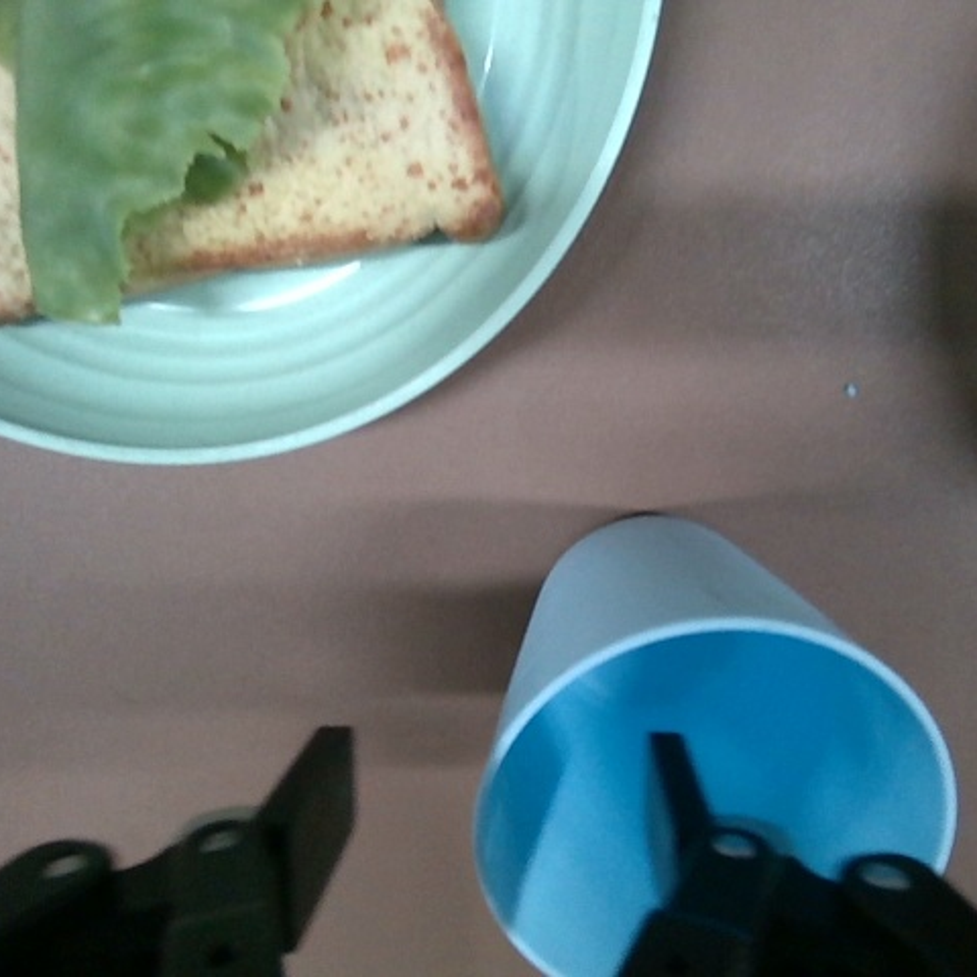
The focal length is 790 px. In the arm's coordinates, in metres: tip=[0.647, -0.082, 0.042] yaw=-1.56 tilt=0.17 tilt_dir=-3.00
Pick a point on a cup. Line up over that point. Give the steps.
Cup: pixel (660, 631)
Where the gripper would land: (498, 795)
Error right in the image ≈ 0.027 m
Error up in the image ≈ 0.053 m
Image right, in the arm's axes = (cos(yaw), sin(yaw)) = (cos(-1.56), sin(-1.56)) = (0.011, -1.000)
Image up, in the arm's axes = (-sin(yaw), cos(yaw)) = (1.000, 0.011)
Move = error right · image right + error up · image up = 0.027 · (0.011, -1.000) + 0.053 · (1.000, 0.011) = (0.053, -0.026) m
Target = tip + move = (0.647, -0.082) + (0.053, -0.026) = (0.700, -0.108) m
Length of the move = √(0.053² + (-0.026)²) = 0.059 m
Lined up to begin with (within 0.02 m)? 0.059 ≥ 0.02, so no
